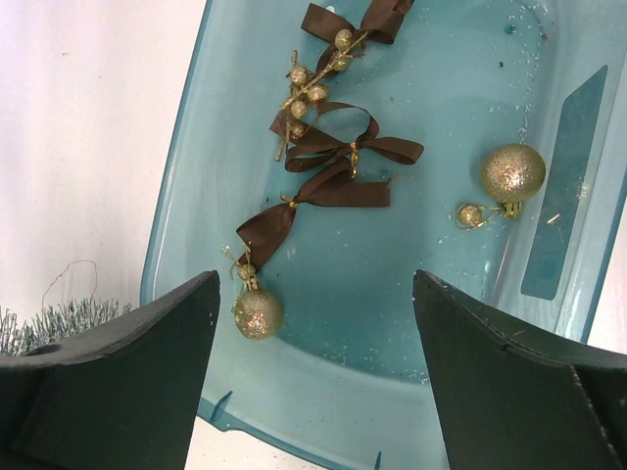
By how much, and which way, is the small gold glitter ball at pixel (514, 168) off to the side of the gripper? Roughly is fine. right 127 millimeters
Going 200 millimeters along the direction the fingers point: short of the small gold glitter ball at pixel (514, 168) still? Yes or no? no
